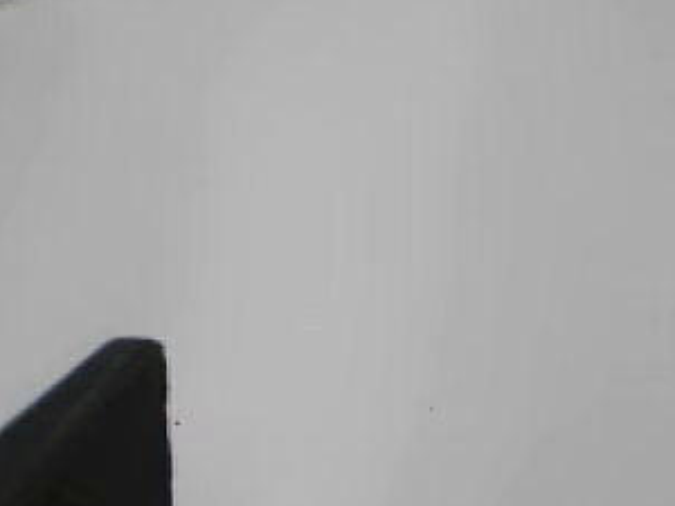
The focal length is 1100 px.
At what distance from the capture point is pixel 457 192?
41.5 cm

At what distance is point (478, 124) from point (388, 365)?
11.1cm

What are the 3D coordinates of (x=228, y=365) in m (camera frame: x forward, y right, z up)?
(0.380, -0.036, -0.037)

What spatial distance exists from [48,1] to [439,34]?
6.37 inches

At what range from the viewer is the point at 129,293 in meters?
0.40

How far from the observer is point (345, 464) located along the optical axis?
1.181ft

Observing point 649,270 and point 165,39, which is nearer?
point 649,270

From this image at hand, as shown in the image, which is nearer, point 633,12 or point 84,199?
point 84,199

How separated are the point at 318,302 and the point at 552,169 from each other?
106mm

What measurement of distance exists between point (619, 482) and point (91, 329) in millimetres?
183

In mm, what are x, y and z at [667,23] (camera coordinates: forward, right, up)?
(461, 142, 99)

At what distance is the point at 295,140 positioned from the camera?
0.43 meters

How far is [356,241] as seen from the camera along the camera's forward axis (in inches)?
15.93

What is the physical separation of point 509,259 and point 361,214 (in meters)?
0.06

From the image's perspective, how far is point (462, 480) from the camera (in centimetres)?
35.6

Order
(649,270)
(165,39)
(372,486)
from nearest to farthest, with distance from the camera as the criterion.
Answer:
(372,486) < (649,270) < (165,39)

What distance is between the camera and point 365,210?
16.21 inches

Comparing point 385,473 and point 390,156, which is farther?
point 390,156

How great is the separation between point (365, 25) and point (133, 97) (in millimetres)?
99

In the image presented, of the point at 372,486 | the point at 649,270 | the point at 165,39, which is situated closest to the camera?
the point at 372,486

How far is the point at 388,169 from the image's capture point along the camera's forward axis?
0.42m

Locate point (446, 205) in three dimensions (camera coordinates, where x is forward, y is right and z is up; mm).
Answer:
(412, 41, 18)

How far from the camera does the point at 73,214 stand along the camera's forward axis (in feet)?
1.35
